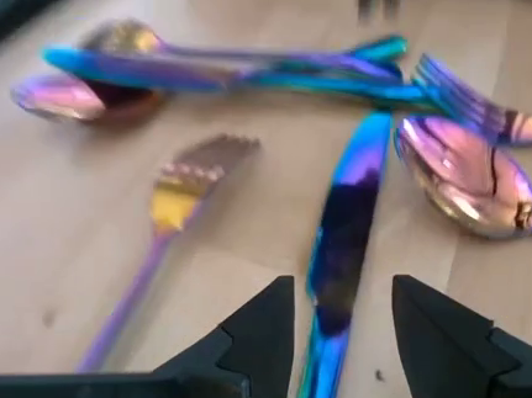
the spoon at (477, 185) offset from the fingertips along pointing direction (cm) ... 5
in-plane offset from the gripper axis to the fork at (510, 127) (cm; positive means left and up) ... [-8, 4]
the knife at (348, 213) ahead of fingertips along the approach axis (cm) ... 5
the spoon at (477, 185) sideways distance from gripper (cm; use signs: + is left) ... -5
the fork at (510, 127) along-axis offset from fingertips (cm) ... 9
